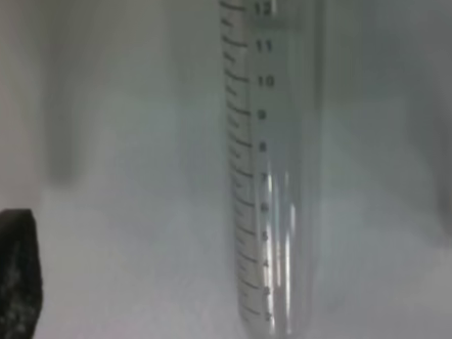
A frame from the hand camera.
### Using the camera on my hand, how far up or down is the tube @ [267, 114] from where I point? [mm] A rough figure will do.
up 16

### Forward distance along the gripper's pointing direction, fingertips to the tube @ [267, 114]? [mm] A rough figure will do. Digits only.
28

